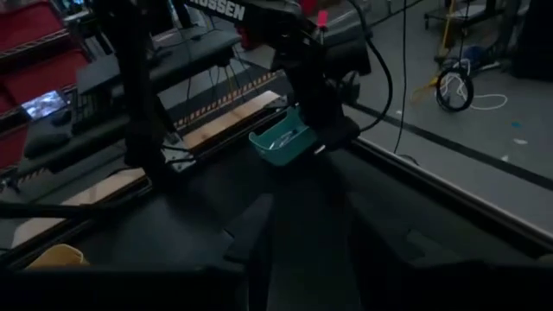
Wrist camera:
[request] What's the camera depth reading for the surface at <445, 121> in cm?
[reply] ~184 centimeters
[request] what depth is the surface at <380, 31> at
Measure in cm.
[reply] ~325 centimeters
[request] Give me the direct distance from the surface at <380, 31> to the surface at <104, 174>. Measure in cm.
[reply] ~320 centimeters
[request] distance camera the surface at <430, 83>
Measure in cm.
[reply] ~216 centimeters
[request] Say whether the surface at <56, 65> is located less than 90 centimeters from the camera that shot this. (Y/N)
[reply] N
